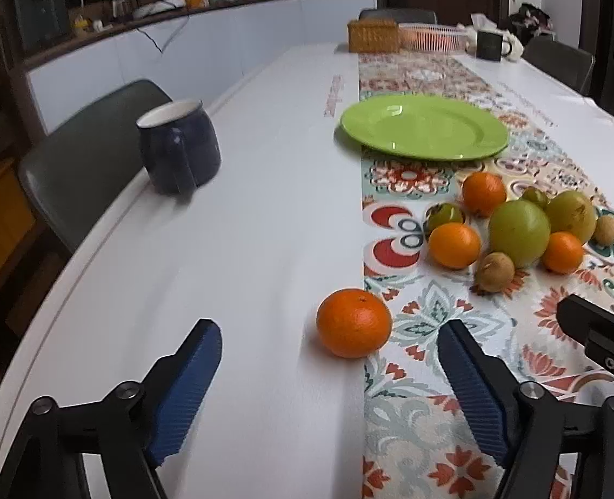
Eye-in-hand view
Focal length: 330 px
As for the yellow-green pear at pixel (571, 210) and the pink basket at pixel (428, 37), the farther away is the pink basket.
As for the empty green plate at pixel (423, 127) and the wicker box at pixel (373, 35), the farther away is the wicker box.
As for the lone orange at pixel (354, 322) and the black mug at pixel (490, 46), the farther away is the black mug.
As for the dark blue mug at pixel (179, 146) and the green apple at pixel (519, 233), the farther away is the dark blue mug.
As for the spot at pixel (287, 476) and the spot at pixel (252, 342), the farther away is the spot at pixel (252, 342).
